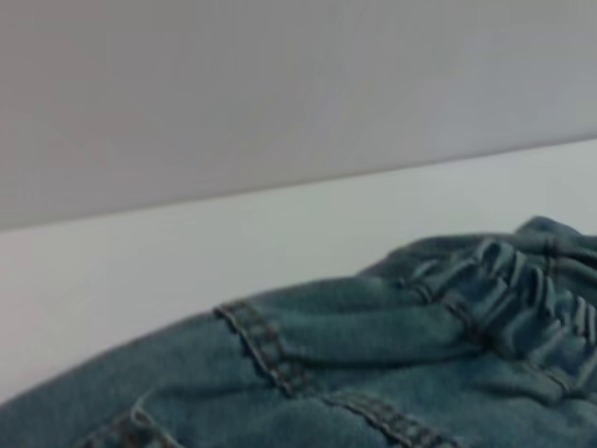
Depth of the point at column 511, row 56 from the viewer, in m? 0.509 m
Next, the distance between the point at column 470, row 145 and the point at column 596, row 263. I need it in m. 0.242 m
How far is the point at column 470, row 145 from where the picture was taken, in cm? 53.0 cm
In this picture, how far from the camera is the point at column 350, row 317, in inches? 9.8 in
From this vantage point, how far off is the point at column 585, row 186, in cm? 52.7 cm
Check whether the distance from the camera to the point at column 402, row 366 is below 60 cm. Yep
